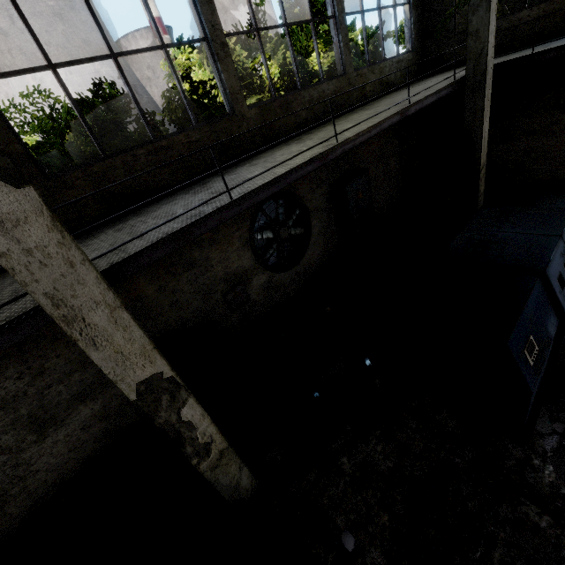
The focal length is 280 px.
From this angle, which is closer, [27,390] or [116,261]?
[116,261]

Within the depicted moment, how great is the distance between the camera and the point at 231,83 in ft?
19.2

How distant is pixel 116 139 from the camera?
15688 mm

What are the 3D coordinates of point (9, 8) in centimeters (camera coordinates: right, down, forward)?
(-4627, -4642, 4784)

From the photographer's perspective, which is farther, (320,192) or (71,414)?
(320,192)

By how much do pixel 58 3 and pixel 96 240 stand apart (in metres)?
76.9

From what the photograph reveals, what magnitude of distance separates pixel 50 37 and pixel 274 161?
243ft

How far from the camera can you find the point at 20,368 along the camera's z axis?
454 cm

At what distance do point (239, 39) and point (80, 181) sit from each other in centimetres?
1171

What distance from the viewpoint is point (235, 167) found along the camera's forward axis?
6066 mm

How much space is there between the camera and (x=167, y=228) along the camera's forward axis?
3455 mm

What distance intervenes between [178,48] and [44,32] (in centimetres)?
6363

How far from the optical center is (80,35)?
52.8m

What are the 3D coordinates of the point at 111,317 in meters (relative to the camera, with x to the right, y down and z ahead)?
(-1.53, 0.31, 2.53)

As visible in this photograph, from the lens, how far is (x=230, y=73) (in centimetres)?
579

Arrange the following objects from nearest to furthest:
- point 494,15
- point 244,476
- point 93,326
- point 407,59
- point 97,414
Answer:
1. point 93,326
2. point 244,476
3. point 97,414
4. point 494,15
5. point 407,59

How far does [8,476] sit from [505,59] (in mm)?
14247

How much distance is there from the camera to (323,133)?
20.5 feet

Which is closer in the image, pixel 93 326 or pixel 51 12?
pixel 93 326

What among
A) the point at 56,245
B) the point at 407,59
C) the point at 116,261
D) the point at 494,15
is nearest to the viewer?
the point at 56,245

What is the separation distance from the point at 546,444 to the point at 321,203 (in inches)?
272

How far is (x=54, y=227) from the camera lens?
213 cm

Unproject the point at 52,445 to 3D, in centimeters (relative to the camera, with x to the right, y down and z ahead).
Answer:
(-413, 293, 507)
